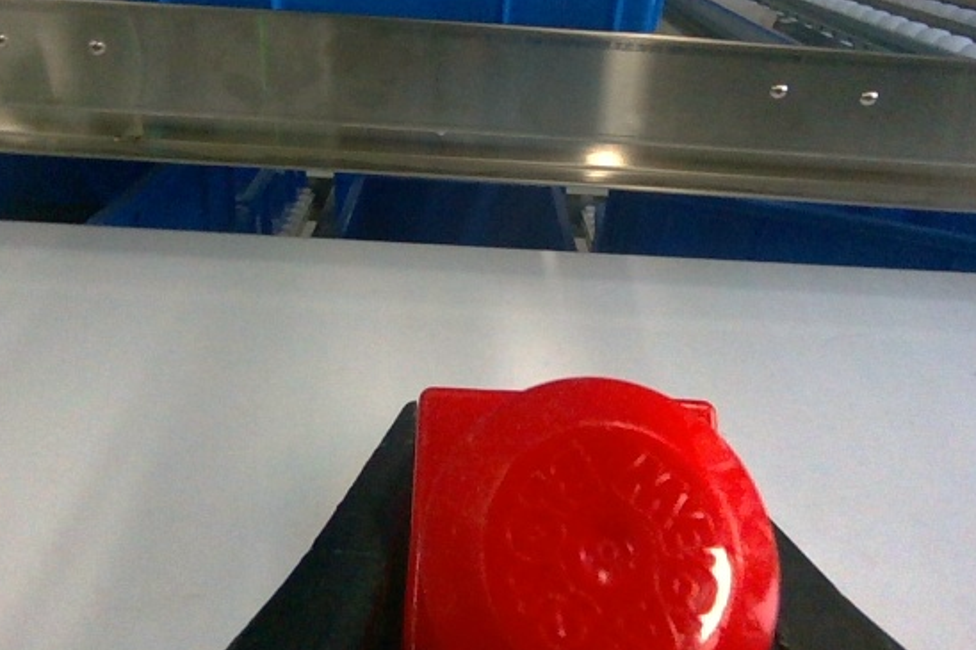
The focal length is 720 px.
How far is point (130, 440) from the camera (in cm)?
39.0
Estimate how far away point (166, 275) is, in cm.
50.1
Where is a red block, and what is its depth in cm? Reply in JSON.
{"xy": [592, 531], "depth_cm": 6.4}
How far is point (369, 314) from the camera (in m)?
0.481
